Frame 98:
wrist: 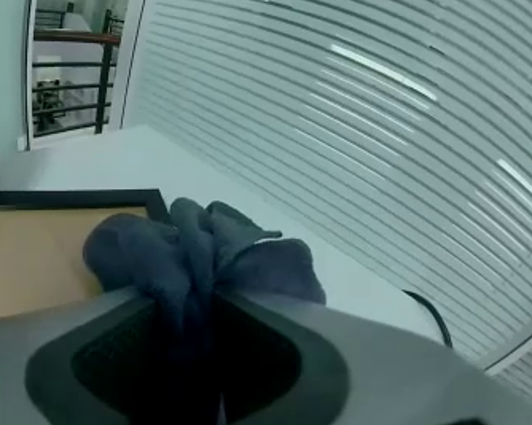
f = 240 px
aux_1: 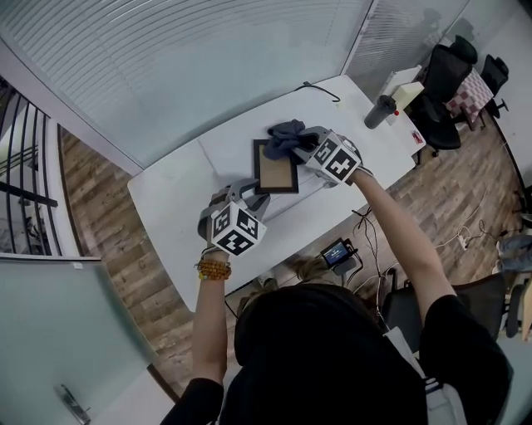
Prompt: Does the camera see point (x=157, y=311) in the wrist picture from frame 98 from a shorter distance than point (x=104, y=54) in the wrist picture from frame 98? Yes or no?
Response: Yes

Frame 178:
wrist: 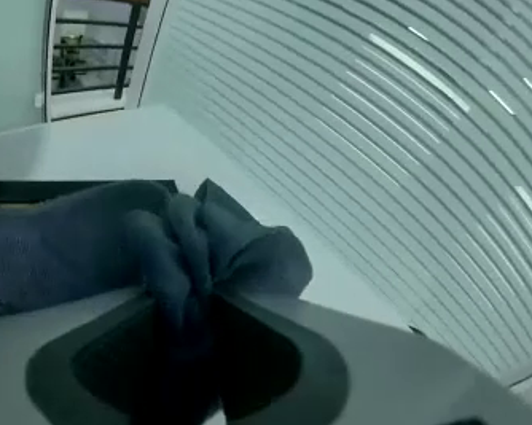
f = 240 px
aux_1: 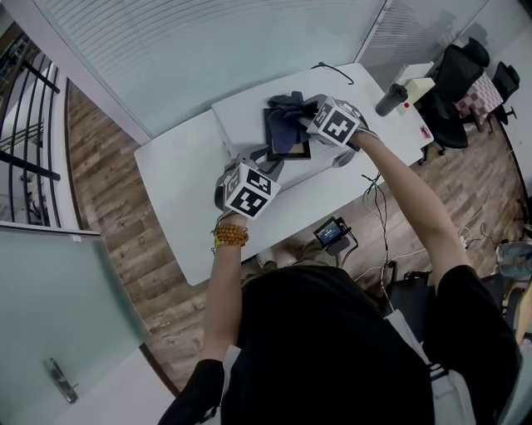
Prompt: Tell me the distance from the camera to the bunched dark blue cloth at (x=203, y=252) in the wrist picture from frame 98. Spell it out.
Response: Eleven centimetres

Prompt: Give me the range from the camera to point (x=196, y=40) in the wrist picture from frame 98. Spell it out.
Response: Thirty-seven centimetres

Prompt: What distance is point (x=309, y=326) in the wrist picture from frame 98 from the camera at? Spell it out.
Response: Eight centimetres

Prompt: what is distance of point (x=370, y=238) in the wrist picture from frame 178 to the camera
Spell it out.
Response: Forty-one centimetres

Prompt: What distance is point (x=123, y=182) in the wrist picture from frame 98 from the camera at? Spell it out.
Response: Twenty centimetres

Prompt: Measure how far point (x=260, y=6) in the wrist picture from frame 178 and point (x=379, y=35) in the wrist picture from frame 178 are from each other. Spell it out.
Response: Nineteen centimetres

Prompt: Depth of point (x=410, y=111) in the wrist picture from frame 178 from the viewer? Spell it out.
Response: Thirty-one centimetres

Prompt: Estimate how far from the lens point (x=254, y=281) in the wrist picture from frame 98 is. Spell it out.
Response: Eleven centimetres

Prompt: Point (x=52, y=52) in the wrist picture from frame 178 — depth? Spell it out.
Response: Seventy centimetres

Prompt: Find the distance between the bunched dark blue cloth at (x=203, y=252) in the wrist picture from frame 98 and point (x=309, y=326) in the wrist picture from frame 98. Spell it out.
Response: Five centimetres

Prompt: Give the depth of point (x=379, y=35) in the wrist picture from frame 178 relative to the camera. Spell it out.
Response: Twenty-seven centimetres

